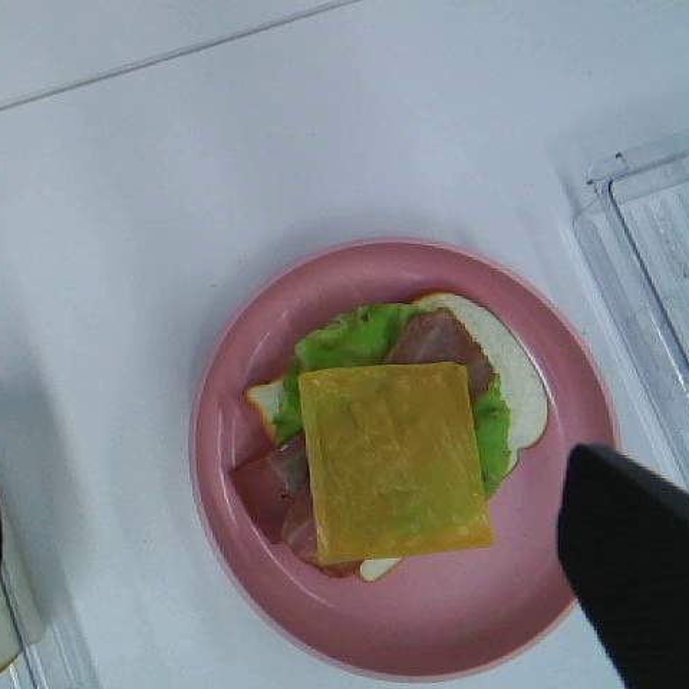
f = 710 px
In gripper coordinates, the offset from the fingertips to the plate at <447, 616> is eight centimetres to the right, nineteen centimetres down and seventeen centimetres forward.
